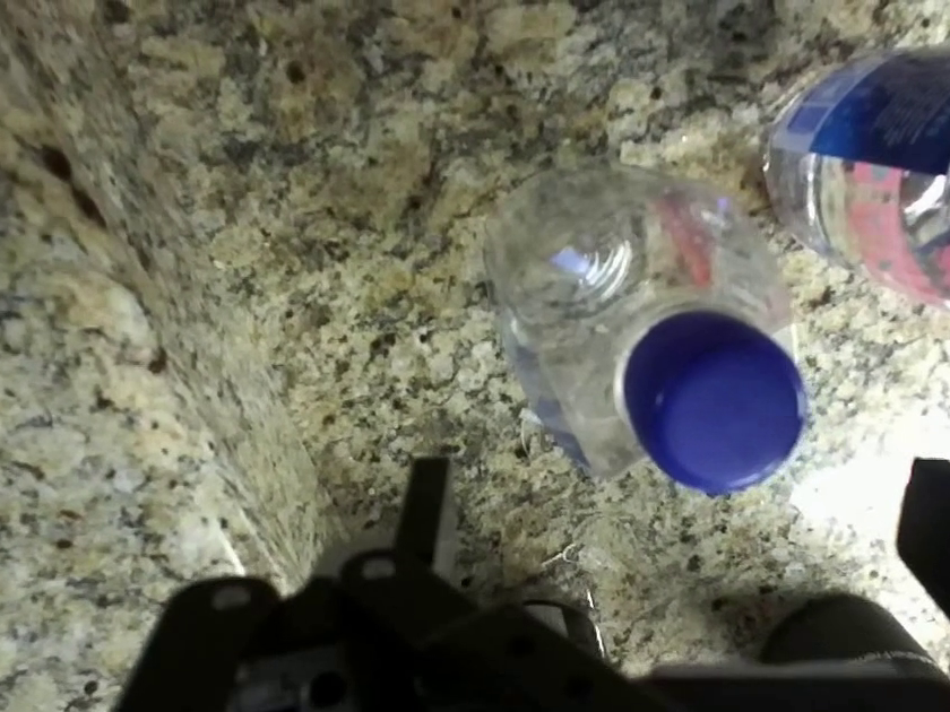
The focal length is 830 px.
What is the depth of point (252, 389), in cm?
29.2
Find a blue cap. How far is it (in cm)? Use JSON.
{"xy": [710, 374], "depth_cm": 14.4}
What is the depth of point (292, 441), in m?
0.316
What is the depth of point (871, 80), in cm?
24.6
